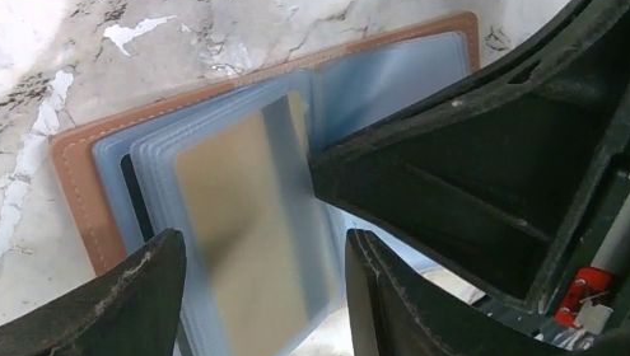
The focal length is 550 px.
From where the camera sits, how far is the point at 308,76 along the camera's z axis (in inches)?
7.29

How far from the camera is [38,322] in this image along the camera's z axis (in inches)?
3.24

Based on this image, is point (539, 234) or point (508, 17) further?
point (508, 17)

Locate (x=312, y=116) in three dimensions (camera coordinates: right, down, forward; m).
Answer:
(-0.001, -0.021, 0.188)

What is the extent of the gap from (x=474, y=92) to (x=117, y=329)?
4.39 inches

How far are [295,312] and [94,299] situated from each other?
0.120 m

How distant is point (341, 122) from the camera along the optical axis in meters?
0.195

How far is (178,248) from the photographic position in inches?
5.28

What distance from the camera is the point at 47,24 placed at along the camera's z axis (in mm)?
145

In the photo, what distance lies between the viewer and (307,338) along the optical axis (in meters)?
0.229

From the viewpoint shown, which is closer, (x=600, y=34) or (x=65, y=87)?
(x=600, y=34)

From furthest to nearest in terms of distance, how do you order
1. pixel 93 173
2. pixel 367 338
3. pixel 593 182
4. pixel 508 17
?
1. pixel 508 17
2. pixel 93 173
3. pixel 593 182
4. pixel 367 338

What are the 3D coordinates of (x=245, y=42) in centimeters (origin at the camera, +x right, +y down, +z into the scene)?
(-2.2, -4.3, 17.3)

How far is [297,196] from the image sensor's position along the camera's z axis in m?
0.192

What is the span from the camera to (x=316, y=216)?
20.0 cm

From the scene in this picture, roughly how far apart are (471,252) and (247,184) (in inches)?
2.83

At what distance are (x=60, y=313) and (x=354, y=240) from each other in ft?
0.226

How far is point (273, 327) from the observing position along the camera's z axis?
19.8 centimetres

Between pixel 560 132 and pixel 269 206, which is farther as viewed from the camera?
pixel 269 206

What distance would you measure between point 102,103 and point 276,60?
0.057 m

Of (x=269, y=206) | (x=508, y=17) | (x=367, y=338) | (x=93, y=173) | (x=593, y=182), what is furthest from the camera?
(x=508, y=17)

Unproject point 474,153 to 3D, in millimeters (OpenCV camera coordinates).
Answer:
(45, -7, 157)

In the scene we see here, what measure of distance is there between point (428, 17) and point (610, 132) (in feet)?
0.310
